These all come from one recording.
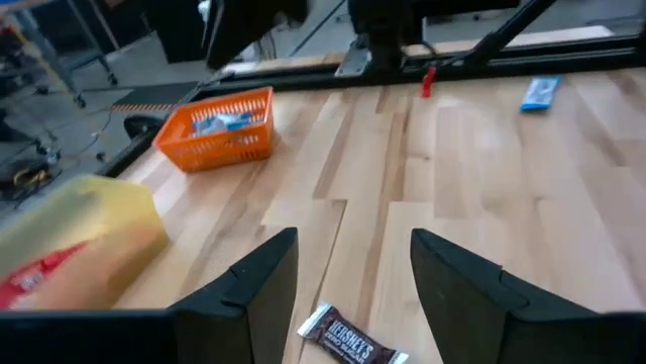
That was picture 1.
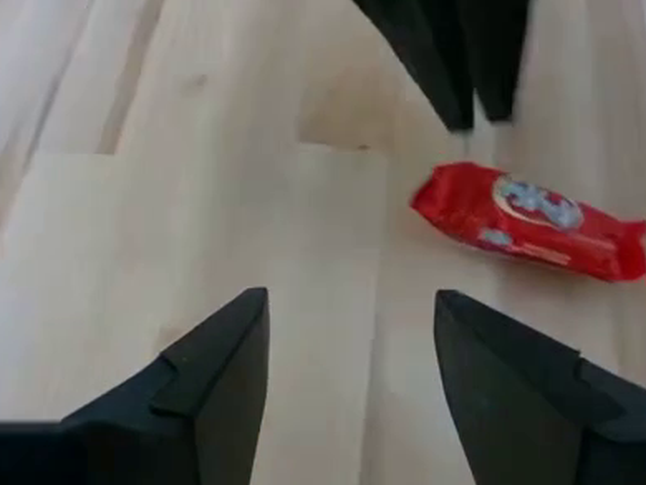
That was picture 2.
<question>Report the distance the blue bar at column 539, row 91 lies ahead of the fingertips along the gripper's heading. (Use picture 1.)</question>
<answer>346 mm</answer>
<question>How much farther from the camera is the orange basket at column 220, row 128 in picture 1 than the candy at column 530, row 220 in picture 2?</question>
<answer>232 mm</answer>
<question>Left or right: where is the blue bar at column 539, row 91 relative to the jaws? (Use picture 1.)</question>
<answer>right</answer>
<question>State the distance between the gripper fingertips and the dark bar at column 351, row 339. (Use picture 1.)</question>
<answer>147 mm</answer>
